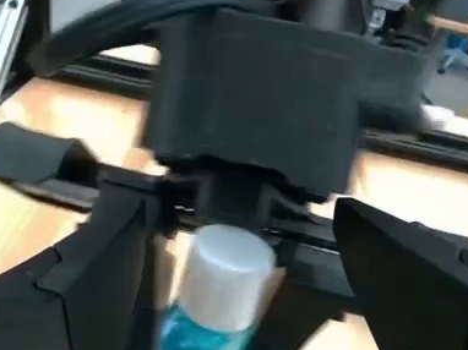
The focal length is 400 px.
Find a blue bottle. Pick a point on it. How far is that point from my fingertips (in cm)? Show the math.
Where the fingertips would meet: at (239, 212), depth ≈ 10.9 cm
Blue bottle: at (212, 315), depth ≈ 10.1 cm
Forward = object depth - fingertip depth = 10.1 - 10.9 = -0.8 cm
Right of the fingertips ≈ -0.8 cm
Down from the fingertips ≈ 2.5 cm
Total distance = √(forward² + right² + down²) = √((-0.8)² + (-0.8)² + 2.5²) = 2.7 cm
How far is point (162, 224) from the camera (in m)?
0.126
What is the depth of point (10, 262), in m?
0.281
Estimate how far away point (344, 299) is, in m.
0.113
